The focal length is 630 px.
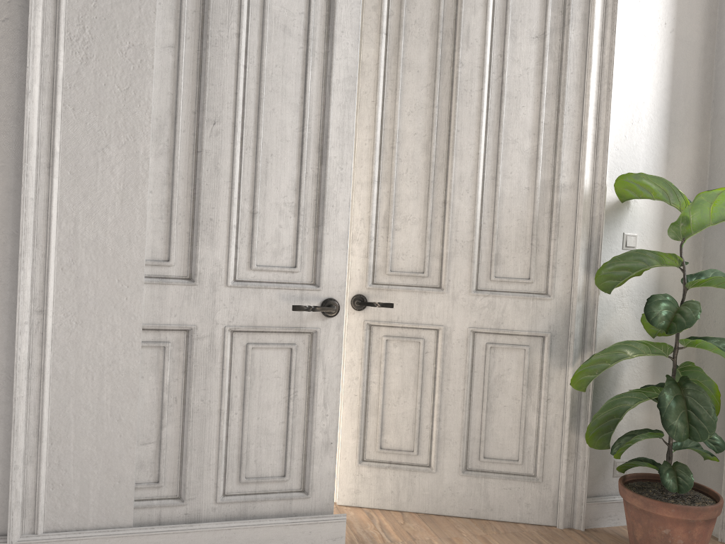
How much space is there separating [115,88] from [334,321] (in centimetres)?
121

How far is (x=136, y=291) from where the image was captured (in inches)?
92.0

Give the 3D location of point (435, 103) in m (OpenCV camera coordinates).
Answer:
(0.34, -0.82, 2.95)

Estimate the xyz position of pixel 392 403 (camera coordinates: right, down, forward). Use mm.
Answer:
(144, 604, 3013)

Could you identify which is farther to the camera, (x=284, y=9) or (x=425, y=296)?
(x=425, y=296)

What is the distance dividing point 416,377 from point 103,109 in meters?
1.77

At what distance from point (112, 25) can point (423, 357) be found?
6.24ft

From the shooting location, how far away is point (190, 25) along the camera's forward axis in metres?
2.39

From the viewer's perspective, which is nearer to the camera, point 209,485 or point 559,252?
point 209,485

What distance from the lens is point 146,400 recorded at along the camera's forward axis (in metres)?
2.40

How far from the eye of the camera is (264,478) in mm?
2537

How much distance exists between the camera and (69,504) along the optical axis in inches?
90.5

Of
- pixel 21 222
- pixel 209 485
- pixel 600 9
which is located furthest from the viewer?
pixel 600 9

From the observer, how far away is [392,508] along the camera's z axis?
3002 millimetres

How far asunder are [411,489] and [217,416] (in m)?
1.07

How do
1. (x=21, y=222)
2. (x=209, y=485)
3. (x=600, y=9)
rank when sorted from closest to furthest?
(x=21, y=222)
(x=209, y=485)
(x=600, y=9)

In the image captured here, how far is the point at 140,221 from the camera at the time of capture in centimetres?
233

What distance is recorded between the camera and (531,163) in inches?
115

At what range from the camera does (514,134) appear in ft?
9.60

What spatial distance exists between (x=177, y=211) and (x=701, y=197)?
6.65 feet

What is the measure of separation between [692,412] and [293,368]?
1.56 m

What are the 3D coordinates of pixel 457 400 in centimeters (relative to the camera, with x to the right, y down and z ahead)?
(45, 58, 296)

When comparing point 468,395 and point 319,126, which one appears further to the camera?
point 468,395
